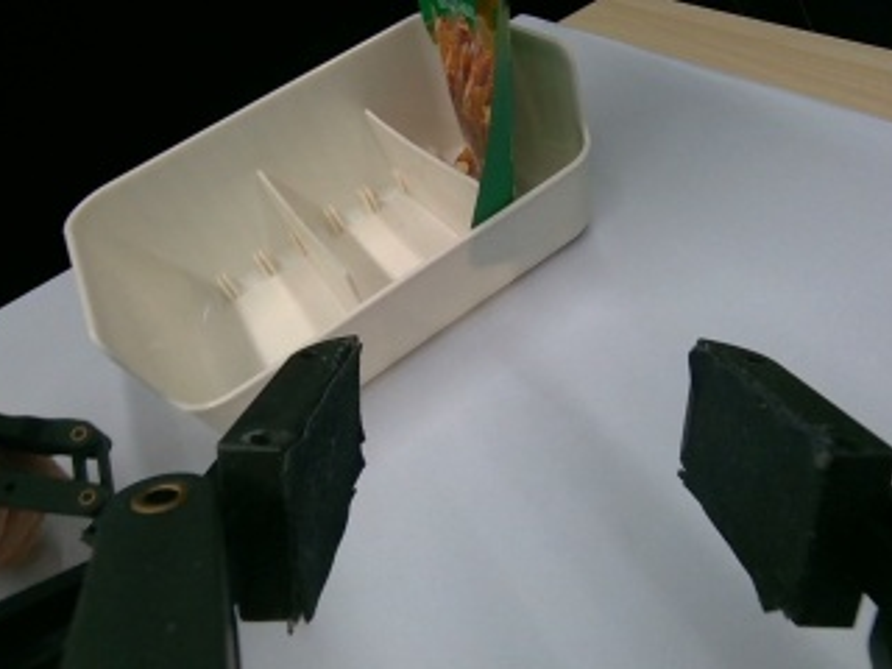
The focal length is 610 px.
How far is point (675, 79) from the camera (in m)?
0.392
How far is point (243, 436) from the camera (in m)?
0.069
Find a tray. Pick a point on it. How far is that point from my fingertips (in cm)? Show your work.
Where the fingertips would meet: at (512, 369), depth ~ 11.2 cm
Tray: at (126, 238), depth ~ 31.8 cm
Forward = object depth - fingertip depth = 31.8 - 11.2 = 20.6 cm
Right of the fingertips ~ -18.7 cm
Down from the fingertips ~ -5.7 cm
Distance = sqrt(forward**2 + right**2 + down**2) = sqrt(20.6**2 + (-18.7)**2 + (-5.7)**2) = 28.4 cm
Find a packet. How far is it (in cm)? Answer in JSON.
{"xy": [475, 71], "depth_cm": 27.9}
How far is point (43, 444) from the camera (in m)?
0.208
